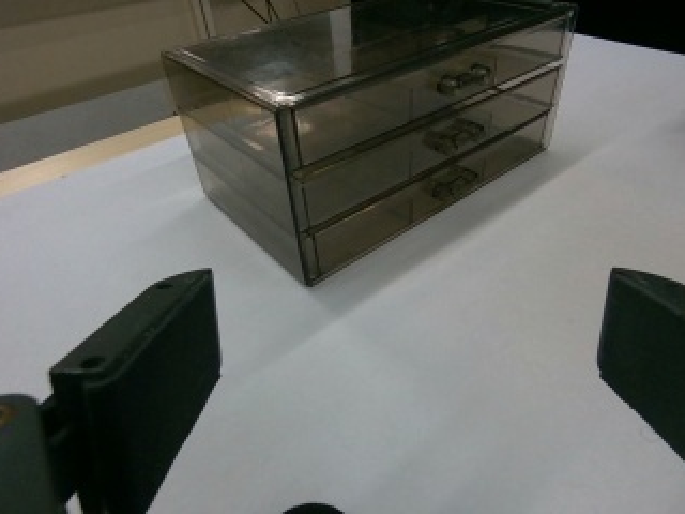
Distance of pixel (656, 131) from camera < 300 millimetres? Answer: Nope.
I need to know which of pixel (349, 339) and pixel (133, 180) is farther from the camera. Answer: pixel (133, 180)
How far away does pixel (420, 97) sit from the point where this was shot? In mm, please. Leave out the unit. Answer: 249
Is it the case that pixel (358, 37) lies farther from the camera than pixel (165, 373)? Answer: Yep.
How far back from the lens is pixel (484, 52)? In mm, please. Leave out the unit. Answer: 263
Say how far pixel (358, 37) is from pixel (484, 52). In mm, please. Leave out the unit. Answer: 74
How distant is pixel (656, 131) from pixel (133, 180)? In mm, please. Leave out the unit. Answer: 429
